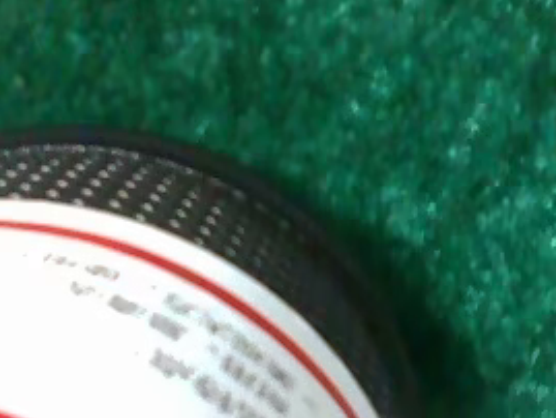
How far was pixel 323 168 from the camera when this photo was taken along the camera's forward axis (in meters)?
0.170

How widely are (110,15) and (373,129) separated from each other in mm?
37

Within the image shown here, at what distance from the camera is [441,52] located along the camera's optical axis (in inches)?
6.49

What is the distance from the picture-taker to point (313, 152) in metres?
0.169

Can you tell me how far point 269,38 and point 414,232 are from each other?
3.3 centimetres

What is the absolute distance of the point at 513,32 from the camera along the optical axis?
164 millimetres

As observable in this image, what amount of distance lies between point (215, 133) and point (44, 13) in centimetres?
2.7

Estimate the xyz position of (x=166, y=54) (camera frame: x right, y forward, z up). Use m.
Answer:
(-0.015, 0.167, 0.020)

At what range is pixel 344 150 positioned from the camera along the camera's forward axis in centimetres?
16.9

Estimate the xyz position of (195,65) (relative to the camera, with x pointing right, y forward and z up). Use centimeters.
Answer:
(-1.1, 16.7, 1.9)

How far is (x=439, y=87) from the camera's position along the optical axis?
166mm

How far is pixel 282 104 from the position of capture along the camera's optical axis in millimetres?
168

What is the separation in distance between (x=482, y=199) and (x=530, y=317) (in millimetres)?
18

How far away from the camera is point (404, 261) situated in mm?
172

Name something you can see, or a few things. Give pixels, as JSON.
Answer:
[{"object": "cup", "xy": [79, 390]}]
